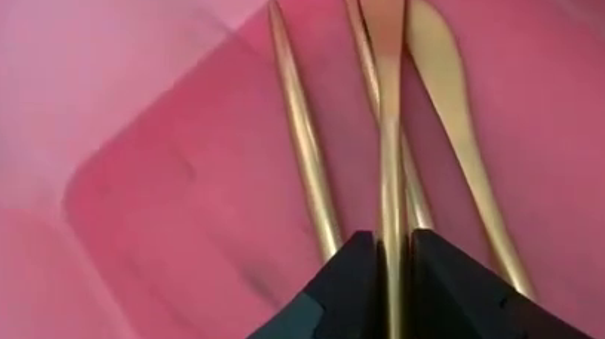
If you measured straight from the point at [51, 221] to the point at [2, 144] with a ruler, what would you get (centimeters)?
4.8 centimeters
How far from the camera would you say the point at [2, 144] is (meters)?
0.202 meters
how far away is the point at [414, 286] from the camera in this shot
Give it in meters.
0.095 meters
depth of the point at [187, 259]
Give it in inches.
6.0 inches
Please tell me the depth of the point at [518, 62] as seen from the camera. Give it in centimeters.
14.1 centimeters
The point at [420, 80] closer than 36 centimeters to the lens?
yes
